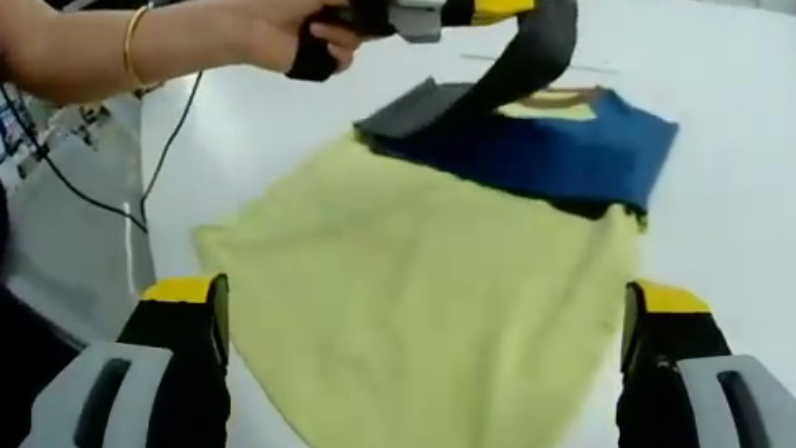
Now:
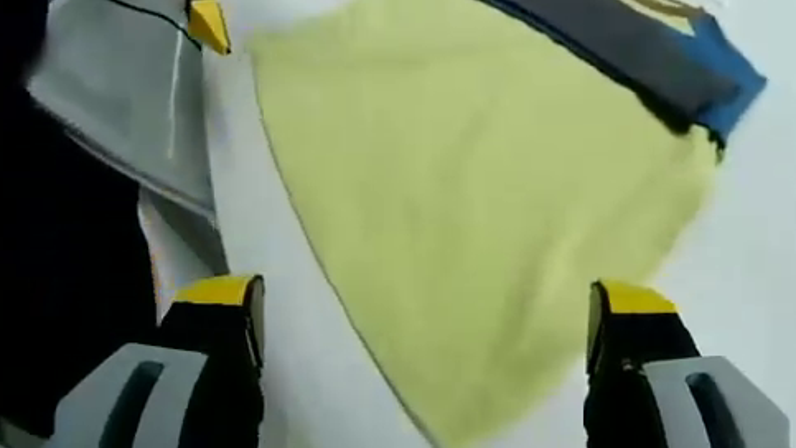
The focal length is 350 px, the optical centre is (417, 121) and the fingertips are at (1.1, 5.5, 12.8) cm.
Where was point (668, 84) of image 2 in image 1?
[576, 178]
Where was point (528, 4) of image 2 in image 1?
[429, 147]
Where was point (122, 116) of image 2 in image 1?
[89, 306]
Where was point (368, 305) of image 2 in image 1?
out of view
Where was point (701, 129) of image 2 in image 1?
[617, 206]
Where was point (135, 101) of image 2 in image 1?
[99, 290]
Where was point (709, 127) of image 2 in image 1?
[624, 201]
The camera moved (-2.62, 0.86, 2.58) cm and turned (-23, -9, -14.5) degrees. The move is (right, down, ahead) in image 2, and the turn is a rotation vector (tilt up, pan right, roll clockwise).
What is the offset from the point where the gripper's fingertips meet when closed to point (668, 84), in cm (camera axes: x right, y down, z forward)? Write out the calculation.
In image 1: (576, 178)
Lens distortion: too large to triangulate
Depth: about 21.4 cm
Right of the camera: about 18.8 cm
Down from the camera: about -2.7 cm
From the fingertips = (right, down, depth) - fingertips = (18.8, -2.7, 21.4) - (1.1, 5.5, 12.8) = (17.7, -8.2, 8.6) cm
Between the fingers? no
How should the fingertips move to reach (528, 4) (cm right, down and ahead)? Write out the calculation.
In image 1: (429, 147)
Lens distortion: too large to triangulate
Depth: about 30.4 cm
Right of the camera: about 10.3 cm
Down from the camera: about -11.0 cm
From the fingertips = (right, down, depth) - fingertips = (10.3, -11.0, 30.4) - (1.1, 5.5, 12.8) = (9.2, -16.5, 17.6) cm
Between the fingers? no
